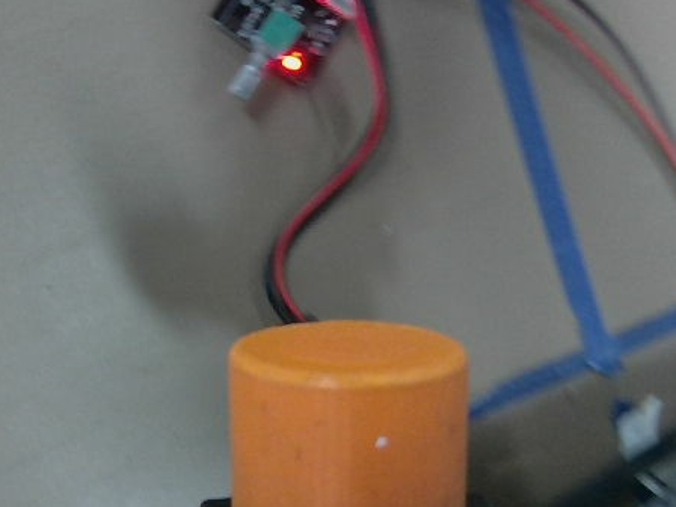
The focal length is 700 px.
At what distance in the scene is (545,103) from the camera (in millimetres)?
246

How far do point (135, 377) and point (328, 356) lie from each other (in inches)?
5.19

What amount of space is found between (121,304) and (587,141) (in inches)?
6.67

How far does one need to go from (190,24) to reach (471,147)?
0.330 ft

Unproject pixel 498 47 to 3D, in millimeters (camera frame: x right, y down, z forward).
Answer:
(53, -68, 239)

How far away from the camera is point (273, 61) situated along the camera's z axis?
0.219m

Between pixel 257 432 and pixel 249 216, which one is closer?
pixel 257 432

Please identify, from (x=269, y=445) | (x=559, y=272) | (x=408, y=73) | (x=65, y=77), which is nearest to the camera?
(x=269, y=445)

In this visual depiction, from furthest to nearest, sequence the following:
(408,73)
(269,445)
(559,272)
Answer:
(559,272) → (408,73) → (269,445)

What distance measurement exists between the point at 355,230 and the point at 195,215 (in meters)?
0.054

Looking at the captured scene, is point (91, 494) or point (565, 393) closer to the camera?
point (91, 494)

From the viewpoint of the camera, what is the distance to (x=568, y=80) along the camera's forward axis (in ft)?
0.806

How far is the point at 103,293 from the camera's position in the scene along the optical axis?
228 millimetres

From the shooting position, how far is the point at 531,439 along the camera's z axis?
0.266 meters

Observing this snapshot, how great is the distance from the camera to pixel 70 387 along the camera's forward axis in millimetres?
231

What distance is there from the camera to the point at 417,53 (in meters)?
0.234

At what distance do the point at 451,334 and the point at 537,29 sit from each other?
0.107 meters

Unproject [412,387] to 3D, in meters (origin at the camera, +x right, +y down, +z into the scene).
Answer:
(0.012, 0.022, 0.116)

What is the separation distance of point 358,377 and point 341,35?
14.4 centimetres

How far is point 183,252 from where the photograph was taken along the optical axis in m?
0.231

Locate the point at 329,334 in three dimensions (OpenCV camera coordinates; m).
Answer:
(-0.002, 0.017, 0.143)

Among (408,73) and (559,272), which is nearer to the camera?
(408,73)

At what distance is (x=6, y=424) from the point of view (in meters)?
0.230
